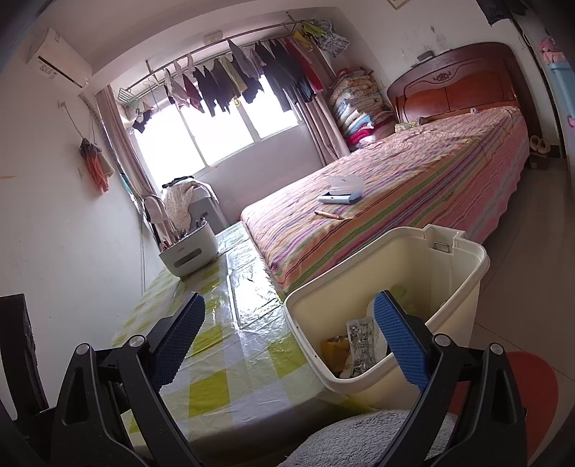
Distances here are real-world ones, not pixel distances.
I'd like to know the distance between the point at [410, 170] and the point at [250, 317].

~0.56 meters.

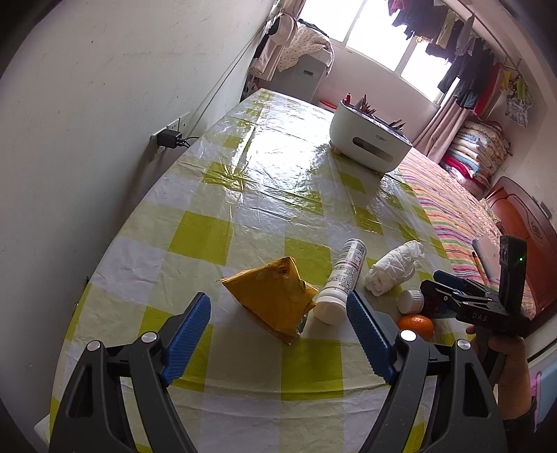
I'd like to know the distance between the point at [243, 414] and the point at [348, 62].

~2.82 meters.

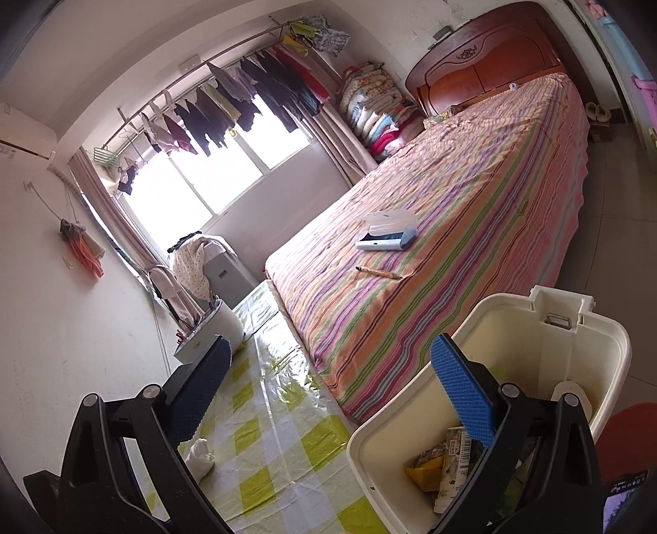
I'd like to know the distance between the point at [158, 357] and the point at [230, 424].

~1.08 meters.

